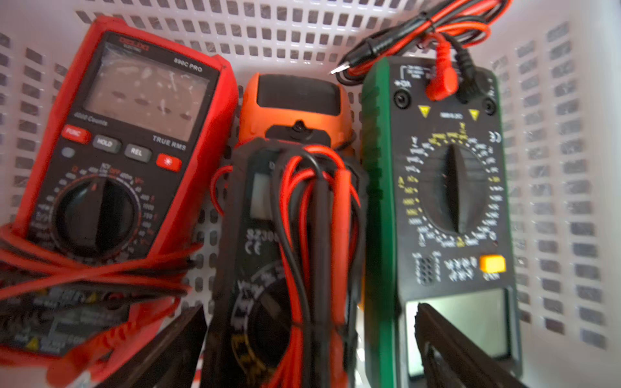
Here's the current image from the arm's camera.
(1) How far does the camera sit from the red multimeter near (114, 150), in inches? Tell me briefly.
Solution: The range from the camera to the red multimeter near (114, 150) is 4.5 in.
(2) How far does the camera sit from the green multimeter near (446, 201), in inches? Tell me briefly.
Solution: The range from the camera to the green multimeter near (446, 201) is 4.5 in.
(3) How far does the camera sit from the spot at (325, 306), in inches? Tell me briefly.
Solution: The range from the camera to the spot at (325, 306) is 3.1 in.
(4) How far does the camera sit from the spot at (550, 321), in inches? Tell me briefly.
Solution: The range from the camera to the spot at (550, 321) is 4.9 in.
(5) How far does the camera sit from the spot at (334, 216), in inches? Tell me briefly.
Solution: The range from the camera to the spot at (334, 216) is 3.3 in.
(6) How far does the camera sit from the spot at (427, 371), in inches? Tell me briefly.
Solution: The range from the camera to the spot at (427, 371) is 3.4 in.
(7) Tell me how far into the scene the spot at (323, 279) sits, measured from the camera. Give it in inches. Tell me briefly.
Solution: The spot at (323, 279) is at a depth of 3.1 in.
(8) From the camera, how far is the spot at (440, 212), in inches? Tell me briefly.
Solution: The range from the camera to the spot at (440, 212) is 4.4 in.
